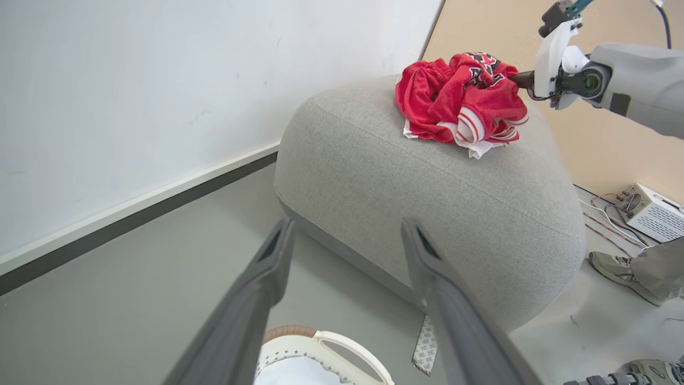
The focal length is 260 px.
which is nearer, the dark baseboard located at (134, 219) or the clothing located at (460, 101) The clothing
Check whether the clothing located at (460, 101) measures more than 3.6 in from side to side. Yes
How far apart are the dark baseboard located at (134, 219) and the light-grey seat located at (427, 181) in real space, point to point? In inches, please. About 23.0 in
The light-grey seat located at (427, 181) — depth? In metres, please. About 0.406 m
